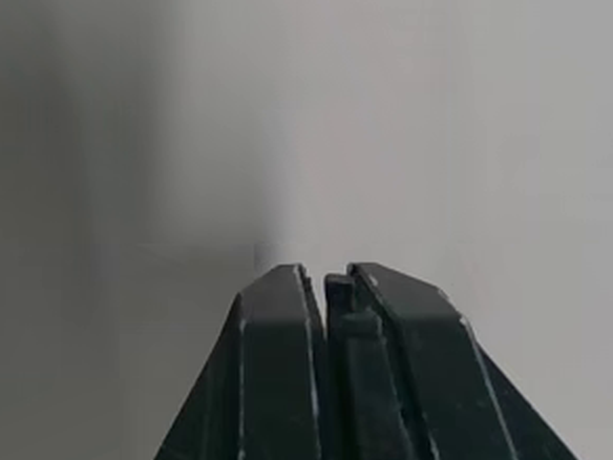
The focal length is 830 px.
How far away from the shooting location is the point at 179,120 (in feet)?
0.43

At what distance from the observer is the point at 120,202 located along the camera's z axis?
0.12 m

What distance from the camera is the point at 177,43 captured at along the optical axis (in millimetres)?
135

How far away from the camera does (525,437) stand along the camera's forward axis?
6.6 cm

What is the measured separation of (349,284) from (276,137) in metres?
0.06

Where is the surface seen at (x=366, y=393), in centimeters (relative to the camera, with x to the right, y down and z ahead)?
(0.5, 1.4, 6.9)

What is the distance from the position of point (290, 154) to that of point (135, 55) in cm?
3.0

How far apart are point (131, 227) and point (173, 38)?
0.03 m

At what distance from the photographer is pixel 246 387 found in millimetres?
68

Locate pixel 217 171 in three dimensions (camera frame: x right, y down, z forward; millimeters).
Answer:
(-14, -10, 131)

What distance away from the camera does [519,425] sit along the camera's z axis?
6.7 cm

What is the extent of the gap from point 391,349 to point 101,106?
0.07m

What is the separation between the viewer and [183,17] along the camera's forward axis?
13.7cm

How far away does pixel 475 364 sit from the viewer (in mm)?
71

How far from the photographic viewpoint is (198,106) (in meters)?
0.13

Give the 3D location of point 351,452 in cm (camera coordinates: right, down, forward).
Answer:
(0.4, 1.8, 6.6)

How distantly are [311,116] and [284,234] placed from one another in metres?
0.02
